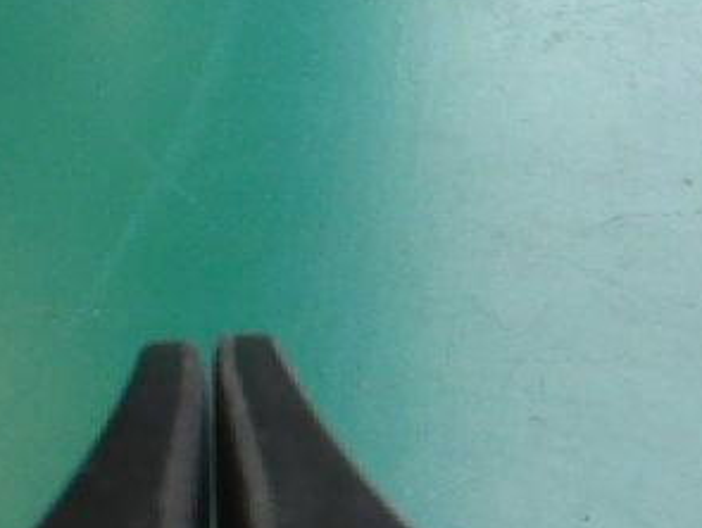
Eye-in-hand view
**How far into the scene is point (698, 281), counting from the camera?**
~36.0 centimetres.

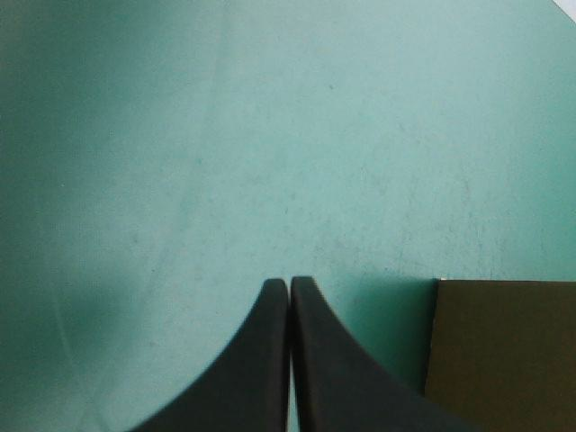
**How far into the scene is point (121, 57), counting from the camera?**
~23.9 centimetres.

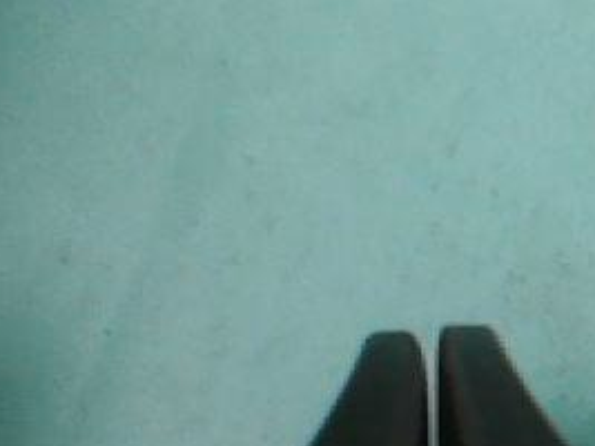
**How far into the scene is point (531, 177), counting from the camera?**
~28.9 centimetres.

